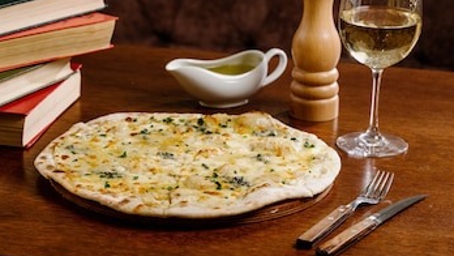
How far is the fork at <347, 209> from the white gravy boat at <227, 76>? Measure in metres.
0.33 meters.
Guess how far the white gravy boat at <227, 76> is from the lens. Measure in metres.
1.84 meters.
Could you tell me how long the flatbread pizza at <187, 163> is in the real world? Measure in metres.
0.31 meters.
What's the depth of the white wine glass at <378, 32> in this frame? Measure in metres.
1.69 meters.
